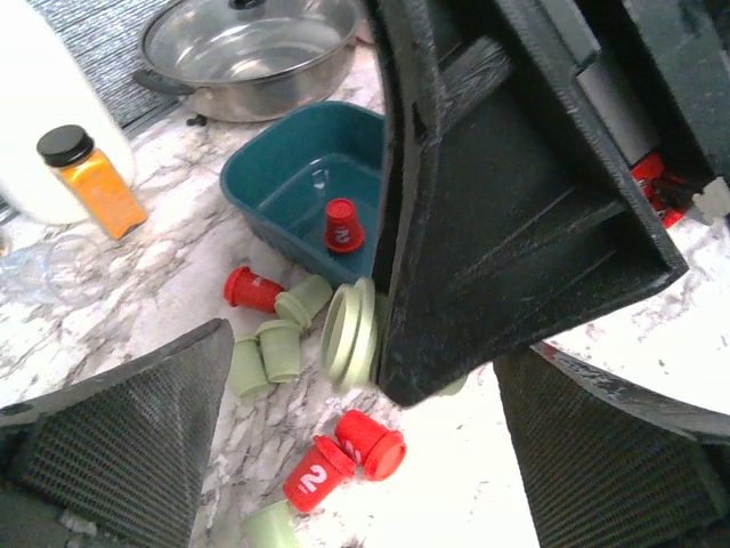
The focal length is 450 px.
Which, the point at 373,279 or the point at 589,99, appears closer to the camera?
the point at 589,99

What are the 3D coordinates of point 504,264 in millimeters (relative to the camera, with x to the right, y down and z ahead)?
(34, -3, 108)

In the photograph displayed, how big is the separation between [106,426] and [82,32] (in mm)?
614

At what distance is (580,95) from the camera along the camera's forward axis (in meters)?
0.082

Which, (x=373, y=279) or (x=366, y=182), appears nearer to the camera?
(x=373, y=279)

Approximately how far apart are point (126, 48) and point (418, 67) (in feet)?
2.068

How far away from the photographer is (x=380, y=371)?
0.127 metres

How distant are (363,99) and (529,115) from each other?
0.500 metres

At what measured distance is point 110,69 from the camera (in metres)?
0.560

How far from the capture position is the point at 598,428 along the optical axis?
83mm

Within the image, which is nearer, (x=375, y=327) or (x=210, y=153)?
(x=375, y=327)

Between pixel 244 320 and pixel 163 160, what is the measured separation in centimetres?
25.6

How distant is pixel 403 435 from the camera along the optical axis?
31.6 cm

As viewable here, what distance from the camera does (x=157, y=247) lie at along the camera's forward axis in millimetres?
440

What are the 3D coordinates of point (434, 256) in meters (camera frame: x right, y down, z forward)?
(0.017, -0.005, 0.107)

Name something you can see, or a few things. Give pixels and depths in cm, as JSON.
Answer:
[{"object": "teal storage basket", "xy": [274, 183], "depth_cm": 45.8}]

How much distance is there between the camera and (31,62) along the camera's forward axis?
37.0cm

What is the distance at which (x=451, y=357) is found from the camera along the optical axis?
12.1 cm
